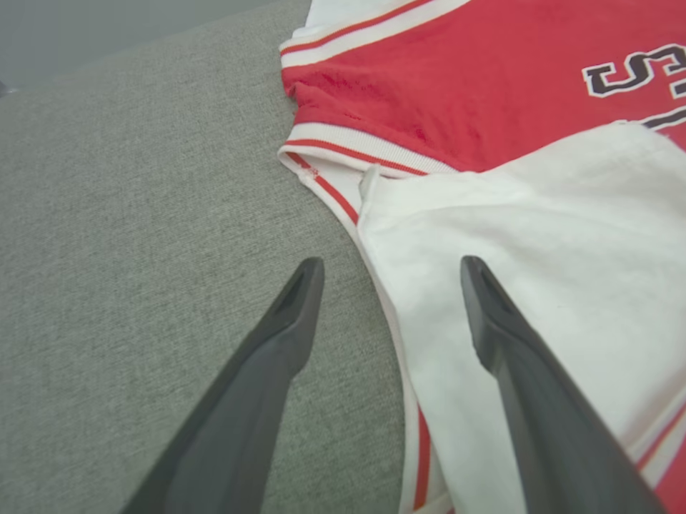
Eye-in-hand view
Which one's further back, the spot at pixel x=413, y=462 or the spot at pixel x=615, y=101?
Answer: The spot at pixel x=615, y=101
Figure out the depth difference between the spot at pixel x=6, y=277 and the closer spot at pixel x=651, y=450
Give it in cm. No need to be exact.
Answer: 8 cm
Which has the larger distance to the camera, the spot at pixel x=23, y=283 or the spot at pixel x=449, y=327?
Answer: The spot at pixel x=23, y=283
